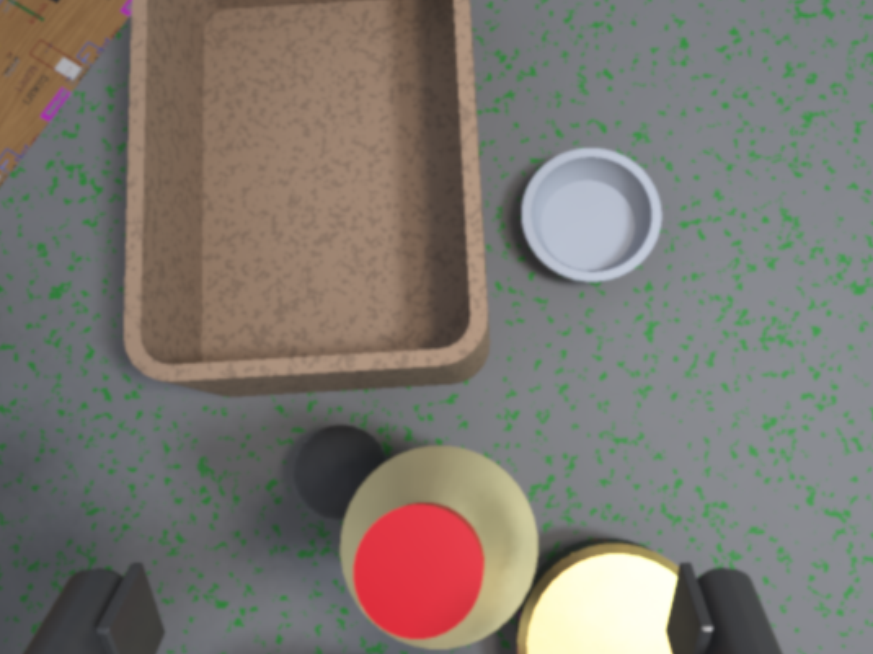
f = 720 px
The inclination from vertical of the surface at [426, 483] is 26°.
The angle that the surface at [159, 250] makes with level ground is 90°.
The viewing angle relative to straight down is 12°.
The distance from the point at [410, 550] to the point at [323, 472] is 149 mm.
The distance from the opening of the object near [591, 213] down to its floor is 16 mm.
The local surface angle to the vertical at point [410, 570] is 90°.
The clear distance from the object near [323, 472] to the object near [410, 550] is 6 mm.
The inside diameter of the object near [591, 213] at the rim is 58 mm.
